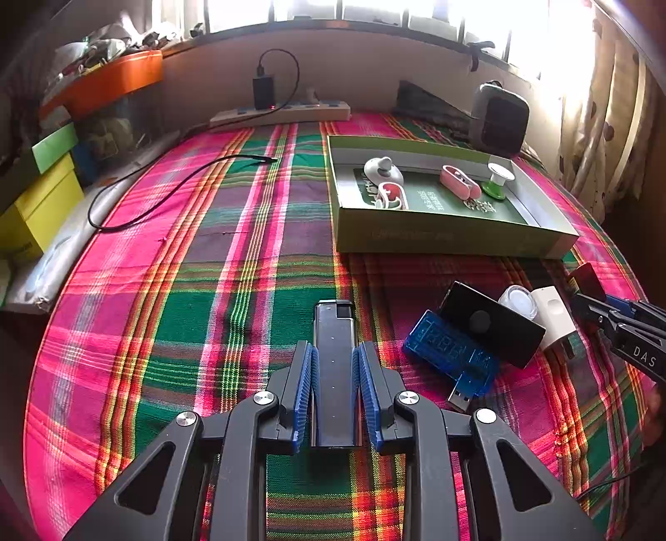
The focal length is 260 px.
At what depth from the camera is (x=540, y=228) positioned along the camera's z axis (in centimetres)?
15.4

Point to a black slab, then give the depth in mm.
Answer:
(490, 324), 117 mm

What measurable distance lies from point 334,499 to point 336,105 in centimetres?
51.9

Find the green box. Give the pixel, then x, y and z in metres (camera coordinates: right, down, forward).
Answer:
[453, 244], at (0.086, -0.027, 0.167)

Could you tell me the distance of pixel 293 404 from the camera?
75 millimetres

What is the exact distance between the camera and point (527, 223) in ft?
0.709

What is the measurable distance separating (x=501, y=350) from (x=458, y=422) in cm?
7.2

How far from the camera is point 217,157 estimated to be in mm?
287

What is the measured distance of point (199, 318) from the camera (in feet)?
0.455

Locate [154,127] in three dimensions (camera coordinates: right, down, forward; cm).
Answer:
(-38.8, -33.8, 38.2)

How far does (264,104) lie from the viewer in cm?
37.2

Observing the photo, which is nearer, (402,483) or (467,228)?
(402,483)

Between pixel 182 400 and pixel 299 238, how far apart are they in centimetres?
13.2

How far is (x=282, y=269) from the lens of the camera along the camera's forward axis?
0.537 ft

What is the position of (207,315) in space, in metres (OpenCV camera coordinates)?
(-0.075, 0.020, 0.140)

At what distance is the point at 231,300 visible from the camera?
0.484 ft

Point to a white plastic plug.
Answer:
(553, 316)

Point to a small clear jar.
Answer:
(515, 301)

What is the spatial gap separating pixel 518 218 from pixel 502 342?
0.184 metres

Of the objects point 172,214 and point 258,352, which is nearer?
point 258,352

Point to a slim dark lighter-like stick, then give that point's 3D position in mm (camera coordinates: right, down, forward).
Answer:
(334, 358), at (1, 35, 116)

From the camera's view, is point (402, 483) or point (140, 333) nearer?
point (402, 483)

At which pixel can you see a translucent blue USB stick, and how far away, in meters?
(451, 351), 0.117 meters
